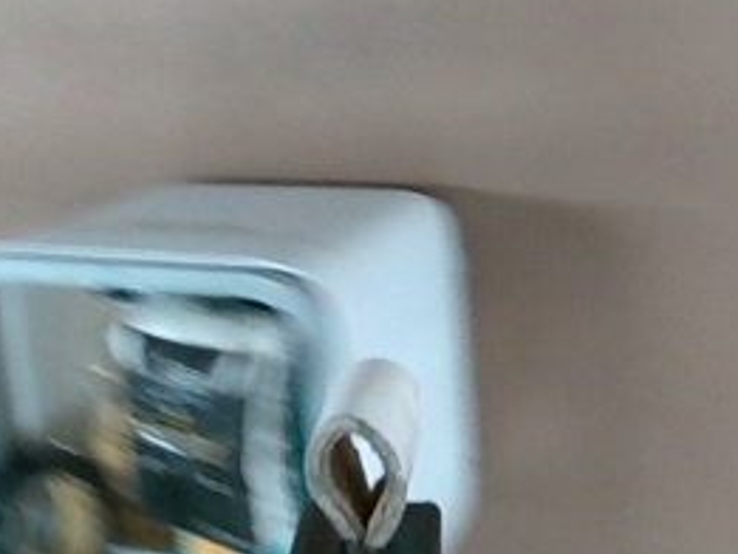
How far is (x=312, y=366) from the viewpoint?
12.44 inches

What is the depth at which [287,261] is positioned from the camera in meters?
0.322

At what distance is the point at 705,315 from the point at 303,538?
27.1cm

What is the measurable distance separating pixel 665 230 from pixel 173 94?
0.678 feet

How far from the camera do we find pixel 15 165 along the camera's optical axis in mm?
499

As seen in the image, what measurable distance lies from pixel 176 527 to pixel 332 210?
116mm

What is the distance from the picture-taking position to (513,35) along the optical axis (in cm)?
38.4

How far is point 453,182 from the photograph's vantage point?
413mm

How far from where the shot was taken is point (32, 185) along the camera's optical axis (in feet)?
1.636

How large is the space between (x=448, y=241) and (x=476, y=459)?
96mm

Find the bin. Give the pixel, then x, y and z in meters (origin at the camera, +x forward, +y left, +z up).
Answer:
(394,289), at (0.363, -0.009, -0.004)

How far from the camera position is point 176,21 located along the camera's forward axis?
1.445 feet

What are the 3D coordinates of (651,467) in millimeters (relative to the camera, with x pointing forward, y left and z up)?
(419, -108, -72)

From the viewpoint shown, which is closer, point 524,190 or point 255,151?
point 524,190

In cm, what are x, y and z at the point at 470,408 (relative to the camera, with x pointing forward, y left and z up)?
(44.2, -4.1, -5.1)

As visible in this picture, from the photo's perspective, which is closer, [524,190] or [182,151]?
[524,190]

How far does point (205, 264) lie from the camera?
0.329 m

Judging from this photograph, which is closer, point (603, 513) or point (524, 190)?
point (524, 190)
